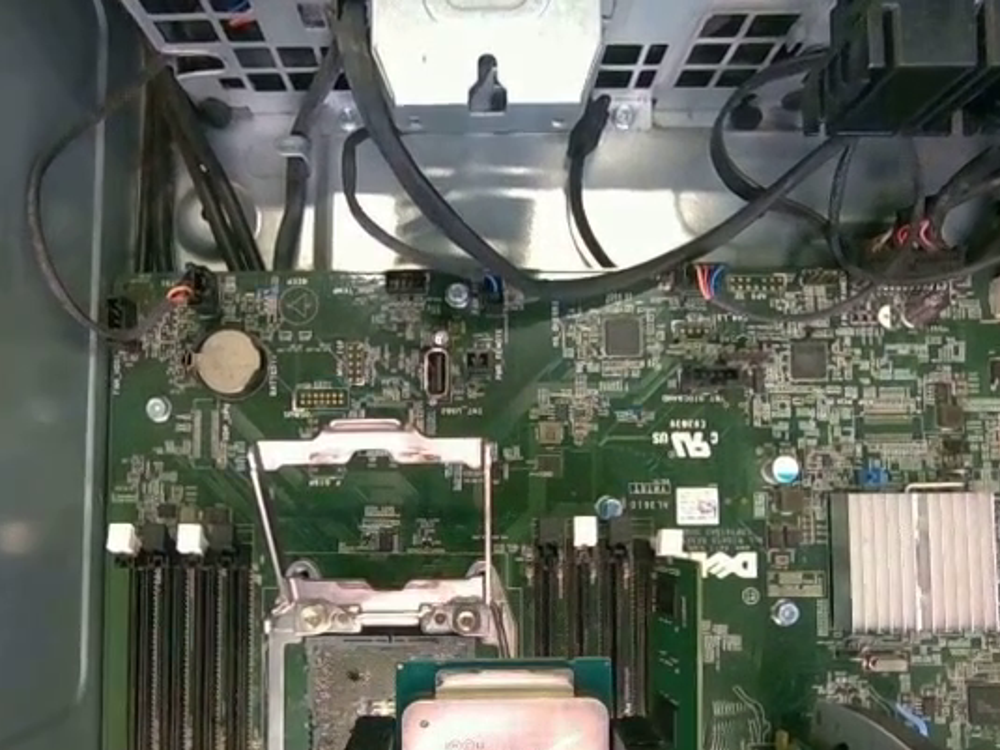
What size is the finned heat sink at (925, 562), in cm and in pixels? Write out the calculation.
Real span ≈ 4.8 cm
Opposite edges: (833, 564), (998, 561)
Span in pixels = √((998 - 833)² + (564 - 561)²) = 165 px
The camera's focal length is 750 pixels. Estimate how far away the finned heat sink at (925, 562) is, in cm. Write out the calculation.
Distance = focal length · real span / span in pixels = 750 · 4.8 / 165 = 21.8 cm
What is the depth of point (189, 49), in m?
0.221
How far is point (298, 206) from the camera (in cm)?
25.1
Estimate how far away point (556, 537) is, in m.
0.218
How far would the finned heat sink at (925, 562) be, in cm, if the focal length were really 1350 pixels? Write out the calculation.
Distance = focal length · real span / span in pixels = 1350 · 4.8 / 165 = 39.3 cm
